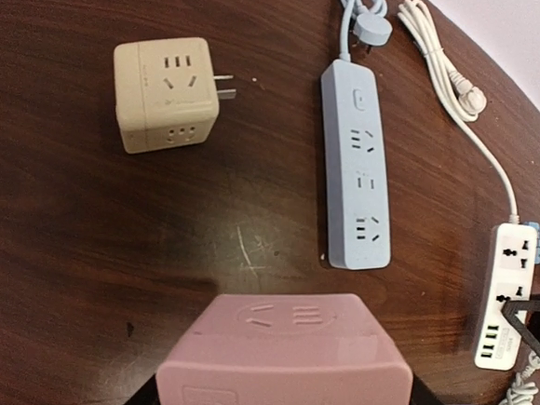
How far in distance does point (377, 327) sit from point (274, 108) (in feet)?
0.653

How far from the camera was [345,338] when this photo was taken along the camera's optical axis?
78 mm

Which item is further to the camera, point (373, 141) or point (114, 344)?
point (373, 141)

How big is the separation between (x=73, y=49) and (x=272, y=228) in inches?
8.36

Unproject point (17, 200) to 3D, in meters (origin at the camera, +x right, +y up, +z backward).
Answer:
(-0.174, 0.002, -0.167)

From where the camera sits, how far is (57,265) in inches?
6.78

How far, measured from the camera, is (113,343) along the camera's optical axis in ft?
0.581

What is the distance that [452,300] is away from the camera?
0.947 feet

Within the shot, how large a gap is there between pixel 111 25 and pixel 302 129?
7.25 inches

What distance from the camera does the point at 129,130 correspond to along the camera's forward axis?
0.156 m

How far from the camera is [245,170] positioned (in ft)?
0.751

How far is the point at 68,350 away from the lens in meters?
0.165

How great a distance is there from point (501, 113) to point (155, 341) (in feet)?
1.807

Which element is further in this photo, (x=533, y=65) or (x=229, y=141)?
(x=533, y=65)

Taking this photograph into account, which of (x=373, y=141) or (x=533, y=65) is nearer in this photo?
(x=373, y=141)

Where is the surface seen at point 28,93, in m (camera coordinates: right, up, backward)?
(-0.181, 0.081, -0.177)

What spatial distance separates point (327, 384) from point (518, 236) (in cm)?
32.0

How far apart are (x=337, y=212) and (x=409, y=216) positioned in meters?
0.098

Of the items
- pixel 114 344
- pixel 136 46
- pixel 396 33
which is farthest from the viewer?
pixel 396 33

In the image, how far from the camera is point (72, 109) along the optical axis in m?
0.189

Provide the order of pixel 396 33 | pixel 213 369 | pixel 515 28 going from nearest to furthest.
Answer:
pixel 213 369 < pixel 396 33 < pixel 515 28

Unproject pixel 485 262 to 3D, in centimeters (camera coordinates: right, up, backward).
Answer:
(26.7, -7.4, -32.0)

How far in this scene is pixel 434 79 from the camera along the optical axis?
324 millimetres
